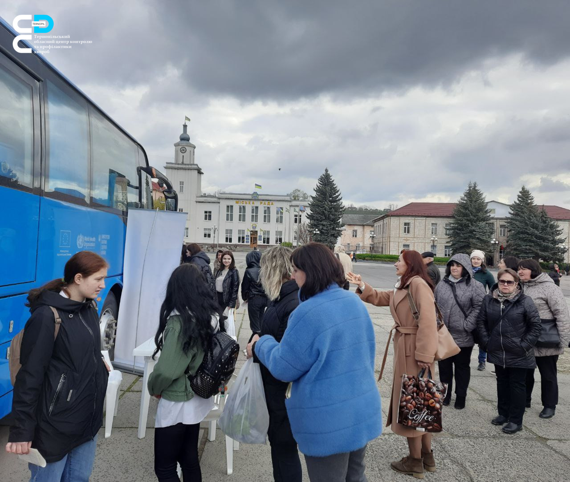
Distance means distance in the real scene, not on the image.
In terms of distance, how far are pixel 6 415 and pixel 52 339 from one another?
1851 millimetres

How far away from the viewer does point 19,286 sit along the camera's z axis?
3459 millimetres

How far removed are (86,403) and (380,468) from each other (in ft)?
8.28

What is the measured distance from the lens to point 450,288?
198 inches

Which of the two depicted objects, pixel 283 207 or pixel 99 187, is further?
pixel 283 207

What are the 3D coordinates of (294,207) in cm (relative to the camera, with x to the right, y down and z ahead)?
(173, -612, 7406)

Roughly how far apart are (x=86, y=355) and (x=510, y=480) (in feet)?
11.2

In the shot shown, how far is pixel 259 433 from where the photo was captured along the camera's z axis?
2.47 m

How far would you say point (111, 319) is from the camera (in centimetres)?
580

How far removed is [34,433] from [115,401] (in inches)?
77.2

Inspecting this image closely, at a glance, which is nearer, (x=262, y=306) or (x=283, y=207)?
(x=262, y=306)

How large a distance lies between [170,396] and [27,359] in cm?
82

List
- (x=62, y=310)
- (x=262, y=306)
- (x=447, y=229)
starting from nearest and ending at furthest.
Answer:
(x=62, y=310) → (x=262, y=306) → (x=447, y=229)

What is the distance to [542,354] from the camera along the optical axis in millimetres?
4777

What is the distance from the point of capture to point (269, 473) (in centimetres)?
338

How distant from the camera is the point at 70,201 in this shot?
441cm

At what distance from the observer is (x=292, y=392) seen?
7.27ft

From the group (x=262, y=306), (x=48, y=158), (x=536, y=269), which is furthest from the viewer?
(x=262, y=306)

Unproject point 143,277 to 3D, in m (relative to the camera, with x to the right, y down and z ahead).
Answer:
(-1.88, 0.49, 5.44)

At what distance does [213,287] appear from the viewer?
768cm

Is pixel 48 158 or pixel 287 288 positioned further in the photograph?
pixel 48 158

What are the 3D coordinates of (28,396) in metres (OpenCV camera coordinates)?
(-1.26, 0.77, 2.01)

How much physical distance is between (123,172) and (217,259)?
2.52m
